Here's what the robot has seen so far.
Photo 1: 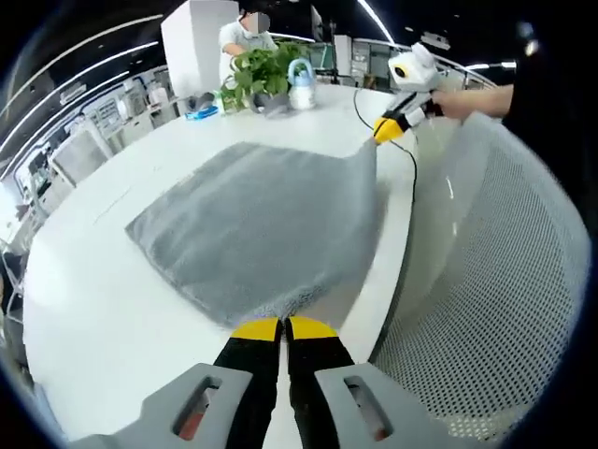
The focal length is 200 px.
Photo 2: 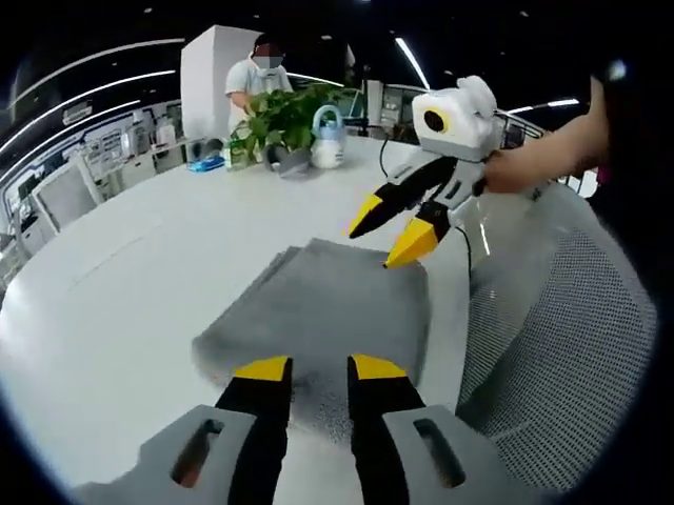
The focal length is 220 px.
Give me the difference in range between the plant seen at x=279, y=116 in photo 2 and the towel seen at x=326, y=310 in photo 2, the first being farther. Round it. The depth offset of the plant seen at x=279, y=116 in photo 2 relative to the towel seen at x=326, y=310 in photo 2 is 0.35 meters.
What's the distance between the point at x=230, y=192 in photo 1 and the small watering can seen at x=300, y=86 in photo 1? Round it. Between the point at x=230, y=192 in photo 1 and the small watering can seen at x=300, y=86 in photo 1, the distance is 0.56 meters.
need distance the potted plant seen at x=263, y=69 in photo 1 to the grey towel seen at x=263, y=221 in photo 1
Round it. Measured point to point, the potted plant seen at x=263, y=69 in photo 1 and the grey towel seen at x=263, y=221 in photo 1 are 0.65 meters apart.
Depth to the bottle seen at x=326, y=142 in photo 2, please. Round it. The z-distance from the camera to the bottle seen at x=326, y=142 in photo 2 is 0.62 meters.
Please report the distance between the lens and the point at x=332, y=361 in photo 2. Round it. Seen from the camera, the point at x=332, y=361 in photo 2 lies at a depth of 0.17 meters.
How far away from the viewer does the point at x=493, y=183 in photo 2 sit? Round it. The camera sees the point at x=493, y=183 in photo 2 at a depth of 0.18 meters.
